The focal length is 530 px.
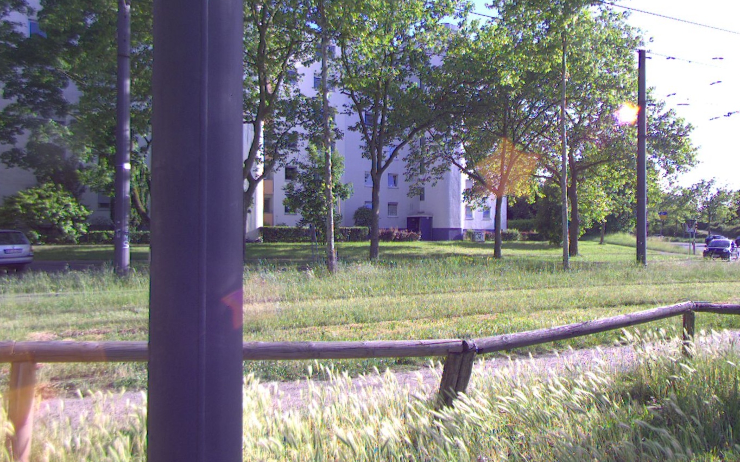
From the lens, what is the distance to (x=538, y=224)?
4763cm

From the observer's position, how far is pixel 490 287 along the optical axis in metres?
12.4

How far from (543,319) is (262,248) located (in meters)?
24.1

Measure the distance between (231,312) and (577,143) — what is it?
34383mm

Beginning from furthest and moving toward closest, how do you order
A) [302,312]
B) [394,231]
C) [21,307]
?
[394,231]
[21,307]
[302,312]

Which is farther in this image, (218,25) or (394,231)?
(394,231)

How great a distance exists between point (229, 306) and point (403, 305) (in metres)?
2.83

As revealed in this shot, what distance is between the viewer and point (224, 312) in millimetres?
8014

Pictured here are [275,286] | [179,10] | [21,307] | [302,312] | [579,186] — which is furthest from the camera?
[579,186]

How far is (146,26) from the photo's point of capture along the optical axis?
1.85 metres

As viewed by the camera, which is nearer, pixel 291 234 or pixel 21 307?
pixel 21 307

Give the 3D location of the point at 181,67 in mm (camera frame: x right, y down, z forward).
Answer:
(-633, -532, 1852)

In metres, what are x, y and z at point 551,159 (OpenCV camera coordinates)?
(13.56, -5.09, 38.81)

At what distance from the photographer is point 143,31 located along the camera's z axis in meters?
1.89

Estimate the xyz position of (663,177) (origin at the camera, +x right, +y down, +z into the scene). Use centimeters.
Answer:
(1800, -316, 3153)

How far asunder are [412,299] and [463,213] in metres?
49.5

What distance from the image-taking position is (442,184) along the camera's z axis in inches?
2016

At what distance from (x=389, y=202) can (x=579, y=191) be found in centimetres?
2145

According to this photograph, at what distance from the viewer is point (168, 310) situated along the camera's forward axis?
8.88 metres

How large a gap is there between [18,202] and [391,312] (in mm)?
32447

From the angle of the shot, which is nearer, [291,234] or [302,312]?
[302,312]

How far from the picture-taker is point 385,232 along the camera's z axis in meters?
46.6

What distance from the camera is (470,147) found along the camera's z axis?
3615 centimetres
